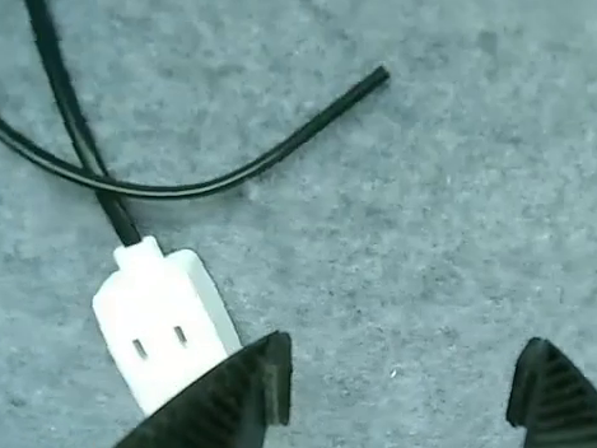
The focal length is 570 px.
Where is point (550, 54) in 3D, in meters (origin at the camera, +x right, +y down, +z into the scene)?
(0.063, -0.043, 0.143)

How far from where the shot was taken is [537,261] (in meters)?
0.16

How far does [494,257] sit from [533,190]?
22mm

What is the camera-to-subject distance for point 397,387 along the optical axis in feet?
0.60

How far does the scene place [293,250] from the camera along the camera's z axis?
0.17 meters

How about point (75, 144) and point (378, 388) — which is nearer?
point (75, 144)

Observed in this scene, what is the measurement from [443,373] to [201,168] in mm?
98

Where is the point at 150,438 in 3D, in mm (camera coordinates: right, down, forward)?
(-24, 34, 93)

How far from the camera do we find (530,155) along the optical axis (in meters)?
0.15

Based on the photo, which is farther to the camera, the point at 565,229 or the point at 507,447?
the point at 507,447

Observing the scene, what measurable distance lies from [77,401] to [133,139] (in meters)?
0.09

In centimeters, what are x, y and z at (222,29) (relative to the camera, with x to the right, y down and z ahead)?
(-1.9, -4.8, 14.6)

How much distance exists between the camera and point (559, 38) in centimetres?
14.1

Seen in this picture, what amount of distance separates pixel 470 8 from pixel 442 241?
0.202ft

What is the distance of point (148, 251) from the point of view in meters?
0.17

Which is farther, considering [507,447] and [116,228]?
[507,447]

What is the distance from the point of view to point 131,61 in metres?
0.15

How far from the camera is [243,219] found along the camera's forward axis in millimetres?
164

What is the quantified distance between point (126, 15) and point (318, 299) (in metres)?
0.09

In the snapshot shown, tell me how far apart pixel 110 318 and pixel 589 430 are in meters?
0.12

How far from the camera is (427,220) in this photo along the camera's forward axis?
160 millimetres
